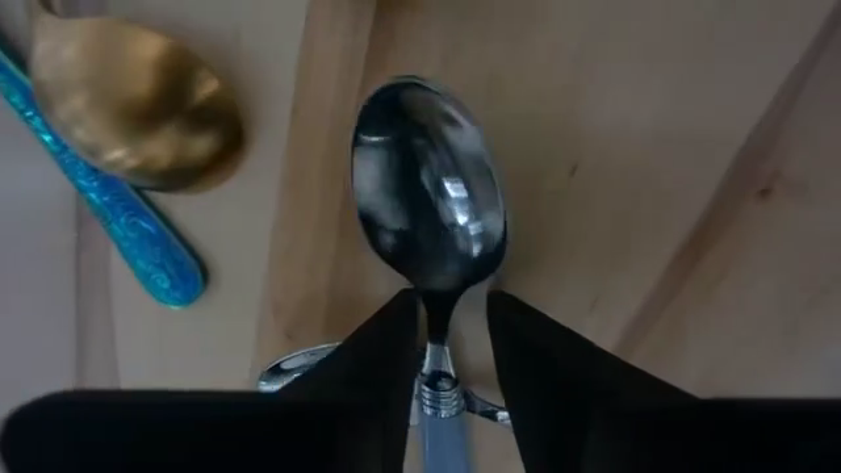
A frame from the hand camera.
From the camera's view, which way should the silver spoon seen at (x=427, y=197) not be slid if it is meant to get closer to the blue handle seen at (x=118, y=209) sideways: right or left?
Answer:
right
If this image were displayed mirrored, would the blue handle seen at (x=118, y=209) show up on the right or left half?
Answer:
right
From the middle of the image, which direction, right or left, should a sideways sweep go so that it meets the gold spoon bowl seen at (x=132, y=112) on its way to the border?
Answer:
left
